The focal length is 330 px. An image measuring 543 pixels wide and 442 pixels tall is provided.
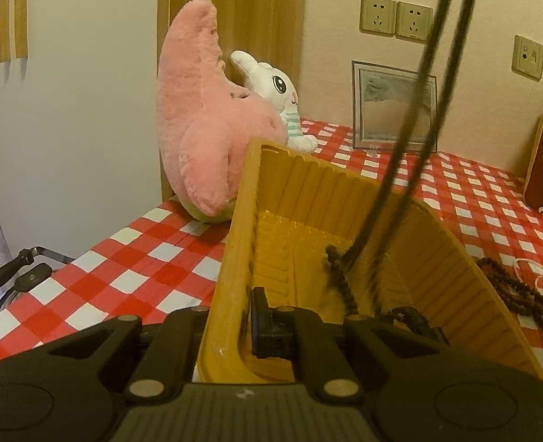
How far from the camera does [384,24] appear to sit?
63.4cm

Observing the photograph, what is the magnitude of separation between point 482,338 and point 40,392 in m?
0.245

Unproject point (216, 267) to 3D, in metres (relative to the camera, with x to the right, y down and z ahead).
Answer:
(-0.051, 0.043, 0.302)

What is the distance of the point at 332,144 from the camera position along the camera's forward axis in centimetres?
65.1

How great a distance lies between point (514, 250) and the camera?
0.370 metres

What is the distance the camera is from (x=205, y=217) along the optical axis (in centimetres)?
33.7

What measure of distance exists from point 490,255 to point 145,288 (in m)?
0.400

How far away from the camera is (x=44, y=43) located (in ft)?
1.301

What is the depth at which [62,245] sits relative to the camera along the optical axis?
0.627m

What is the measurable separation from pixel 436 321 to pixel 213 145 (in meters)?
0.240

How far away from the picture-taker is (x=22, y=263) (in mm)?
386

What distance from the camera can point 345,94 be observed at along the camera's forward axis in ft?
2.470

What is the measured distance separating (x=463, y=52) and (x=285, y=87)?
0.476 metres

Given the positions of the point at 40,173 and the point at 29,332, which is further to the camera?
the point at 40,173

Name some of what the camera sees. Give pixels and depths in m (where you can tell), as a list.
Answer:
- yellow tray (236, 251): 0.141 m
- white bunny toy (276, 99)
- long dark bead necklace (417, 81)
- pink plush (200, 130): 0.285 m
- thin pale pink bracelet (538, 277)
- red checked table (111, 268): 0.277 m

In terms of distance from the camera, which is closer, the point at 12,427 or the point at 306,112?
the point at 12,427

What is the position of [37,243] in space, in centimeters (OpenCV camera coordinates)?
(-58.9, 6.2, 68.8)

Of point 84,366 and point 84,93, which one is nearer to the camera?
point 84,366
